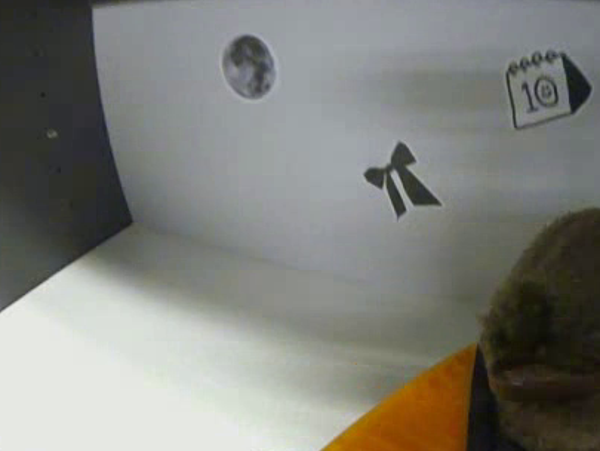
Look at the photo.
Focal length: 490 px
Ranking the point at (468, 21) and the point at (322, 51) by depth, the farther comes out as the point at (322, 51).
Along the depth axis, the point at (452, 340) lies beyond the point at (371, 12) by five centimetres.
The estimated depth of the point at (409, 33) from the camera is twenty-one centimetres.
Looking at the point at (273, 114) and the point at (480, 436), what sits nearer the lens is the point at (480, 436).
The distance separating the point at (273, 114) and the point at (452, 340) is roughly eighteen centimetres.
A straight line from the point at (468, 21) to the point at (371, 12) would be five centimetres long.
